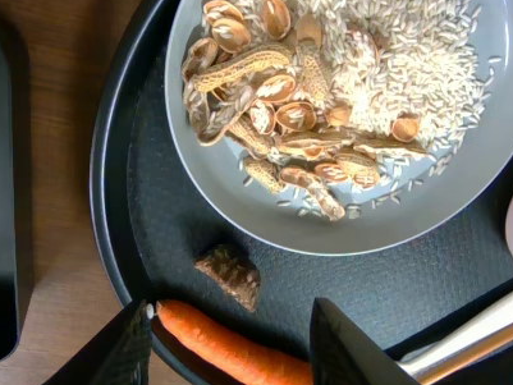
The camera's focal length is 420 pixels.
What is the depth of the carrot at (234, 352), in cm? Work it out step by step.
True span ≈ 2.4 cm
Endpoints: (225, 373), (242, 337)
Span in the image = √((242 − 225)² + (373 − 337)²) = 40 px
Depth = focal length × true span ÷ span in the image = 420 × 2.4 ÷ 40 = 25.2 cm
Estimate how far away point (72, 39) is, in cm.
20.2
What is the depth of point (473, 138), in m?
0.228
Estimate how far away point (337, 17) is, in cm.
18.8
